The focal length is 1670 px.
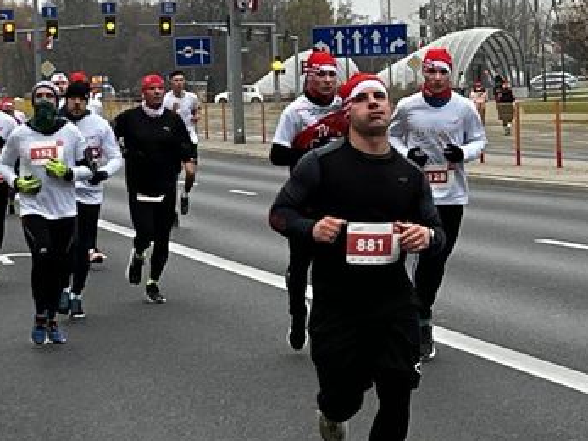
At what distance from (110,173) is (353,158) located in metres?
6.43

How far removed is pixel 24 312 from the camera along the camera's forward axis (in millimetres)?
13779

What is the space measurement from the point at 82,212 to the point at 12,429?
5.29 m

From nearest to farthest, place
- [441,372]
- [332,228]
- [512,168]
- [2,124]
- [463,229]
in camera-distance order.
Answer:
[332,228]
[441,372]
[2,124]
[463,229]
[512,168]

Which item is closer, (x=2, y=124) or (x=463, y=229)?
(x=2, y=124)

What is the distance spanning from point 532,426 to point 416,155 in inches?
98.4

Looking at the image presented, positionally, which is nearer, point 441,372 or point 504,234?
point 441,372

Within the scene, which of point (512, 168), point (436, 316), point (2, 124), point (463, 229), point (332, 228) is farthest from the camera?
point (512, 168)

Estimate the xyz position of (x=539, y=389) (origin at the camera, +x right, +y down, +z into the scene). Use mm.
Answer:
(1371, 941, 9331)

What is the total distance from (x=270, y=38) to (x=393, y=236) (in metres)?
55.6

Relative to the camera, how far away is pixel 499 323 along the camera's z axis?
12.1 m

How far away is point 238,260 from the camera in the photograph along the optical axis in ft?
57.0

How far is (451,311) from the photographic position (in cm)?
1280

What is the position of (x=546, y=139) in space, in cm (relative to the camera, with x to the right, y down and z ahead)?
(605, -193, 4000)

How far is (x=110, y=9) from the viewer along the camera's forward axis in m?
65.3

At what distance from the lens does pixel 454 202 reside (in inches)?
417

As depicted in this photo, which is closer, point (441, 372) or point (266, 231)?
point (441, 372)

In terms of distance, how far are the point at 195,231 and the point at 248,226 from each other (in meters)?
0.86

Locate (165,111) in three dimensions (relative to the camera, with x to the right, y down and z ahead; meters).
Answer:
(-1.11, -0.95, 14.48)

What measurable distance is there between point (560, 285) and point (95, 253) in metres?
5.77

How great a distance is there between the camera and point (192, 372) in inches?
408

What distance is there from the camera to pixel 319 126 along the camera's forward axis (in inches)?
415

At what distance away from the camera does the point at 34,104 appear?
1260cm
